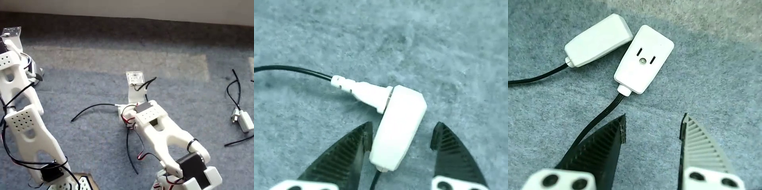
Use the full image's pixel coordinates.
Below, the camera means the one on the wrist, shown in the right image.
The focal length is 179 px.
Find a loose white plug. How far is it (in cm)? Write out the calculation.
Position in the image: (598, 40)
Endpoints: (588, 28), (603, 55)
Size in the image = √((603 - 588)² + (55 - 28)²) = 31 px
True size ≈ 2.4 cm
Distance from the camera = focal length × true size / size in the image = 179 × 2.4 / 31 = 13.9 cm
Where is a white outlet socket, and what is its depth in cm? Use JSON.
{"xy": [644, 59], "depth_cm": 14.7}
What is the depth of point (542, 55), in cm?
17.0
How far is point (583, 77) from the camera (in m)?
0.173
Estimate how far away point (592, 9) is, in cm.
15.7
